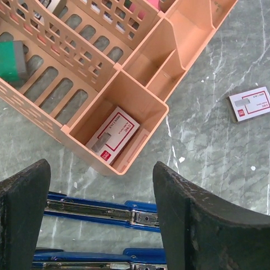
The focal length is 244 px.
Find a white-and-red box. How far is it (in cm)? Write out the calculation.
Position in the image: (113, 134)
Endpoints: (101, 125), (125, 145)
Size in pixels = √((125 - 101)² + (145 - 125)²) = 31 px
Physical size ≈ 3.8 cm
Distance from the camera = focal length · physical size / size in pixels = 244 · 3.8 / 31 = 29.9 cm
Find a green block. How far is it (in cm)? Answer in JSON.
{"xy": [3, 61], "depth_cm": 27.6}
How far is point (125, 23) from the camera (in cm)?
30.0
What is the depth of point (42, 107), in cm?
30.2
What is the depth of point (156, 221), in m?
0.284
